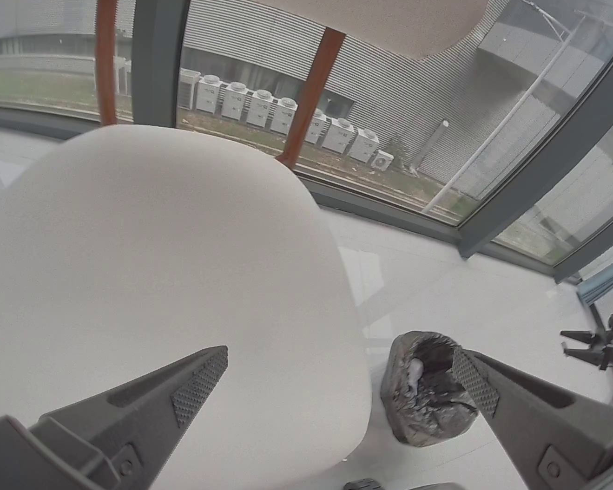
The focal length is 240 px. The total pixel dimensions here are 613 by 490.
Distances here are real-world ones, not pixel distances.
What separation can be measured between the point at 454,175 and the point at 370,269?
0.56 meters

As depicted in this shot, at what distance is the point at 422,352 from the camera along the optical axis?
49.0 cm

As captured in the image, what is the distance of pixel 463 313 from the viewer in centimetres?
88.5

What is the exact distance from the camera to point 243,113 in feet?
2.43

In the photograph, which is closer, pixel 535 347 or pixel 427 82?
pixel 427 82

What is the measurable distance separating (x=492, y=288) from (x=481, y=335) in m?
0.36

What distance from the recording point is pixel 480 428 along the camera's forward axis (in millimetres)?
586

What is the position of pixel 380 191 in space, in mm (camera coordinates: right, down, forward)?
(325, -239, 1017)

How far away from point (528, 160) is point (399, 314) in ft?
2.83

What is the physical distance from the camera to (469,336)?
2.697 feet

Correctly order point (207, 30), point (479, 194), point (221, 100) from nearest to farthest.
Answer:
1. point (207, 30)
2. point (221, 100)
3. point (479, 194)

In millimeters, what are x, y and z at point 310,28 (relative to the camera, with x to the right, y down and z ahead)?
(-5, -586, 508)

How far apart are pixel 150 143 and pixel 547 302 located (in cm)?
220.8

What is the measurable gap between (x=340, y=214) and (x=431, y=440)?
2.704 ft

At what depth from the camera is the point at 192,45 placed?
0.53m

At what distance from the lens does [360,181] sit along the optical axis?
982mm

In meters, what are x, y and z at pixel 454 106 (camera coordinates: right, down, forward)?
(0.495, -0.472, 0.647)

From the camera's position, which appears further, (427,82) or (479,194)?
(479,194)

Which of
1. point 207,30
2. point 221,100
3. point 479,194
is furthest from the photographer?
point 479,194

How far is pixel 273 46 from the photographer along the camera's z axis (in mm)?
553

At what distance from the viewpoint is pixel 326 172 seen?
0.96 m

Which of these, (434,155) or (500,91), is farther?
(434,155)

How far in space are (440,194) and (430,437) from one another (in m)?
0.96
